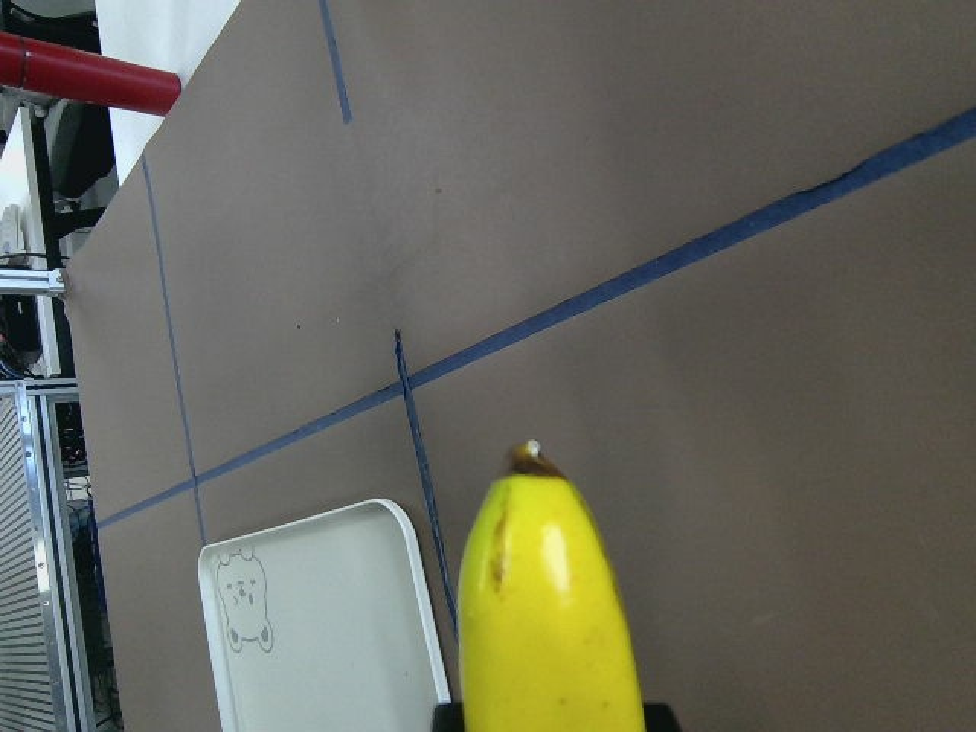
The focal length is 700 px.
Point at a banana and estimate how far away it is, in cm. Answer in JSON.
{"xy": [546, 654], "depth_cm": 13.1}
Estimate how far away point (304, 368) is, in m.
0.595
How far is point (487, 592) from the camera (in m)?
0.138
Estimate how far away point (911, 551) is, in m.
0.272
